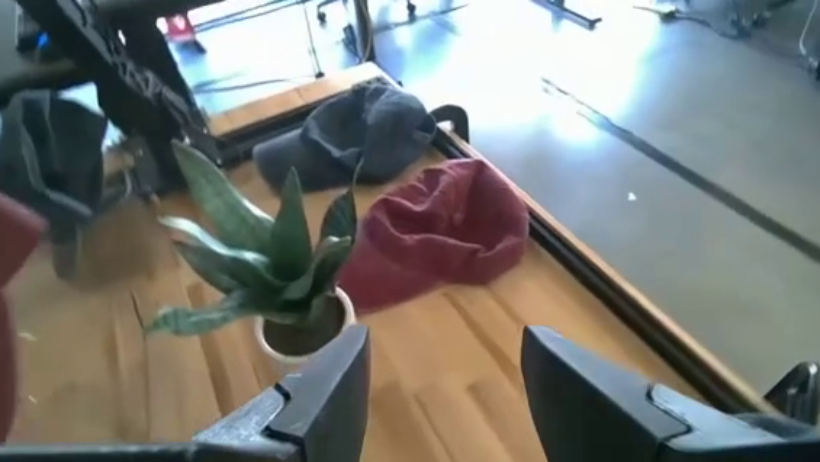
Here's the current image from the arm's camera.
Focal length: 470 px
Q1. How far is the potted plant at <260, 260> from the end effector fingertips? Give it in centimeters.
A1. approx. 27.9 centimetres

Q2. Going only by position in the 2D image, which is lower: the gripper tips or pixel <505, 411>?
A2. pixel <505, 411>

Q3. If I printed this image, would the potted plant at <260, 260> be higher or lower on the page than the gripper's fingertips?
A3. higher

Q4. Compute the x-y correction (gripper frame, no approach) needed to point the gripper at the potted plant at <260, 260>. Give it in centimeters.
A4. left: 12.3 centimetres / down: 6.9 centimetres

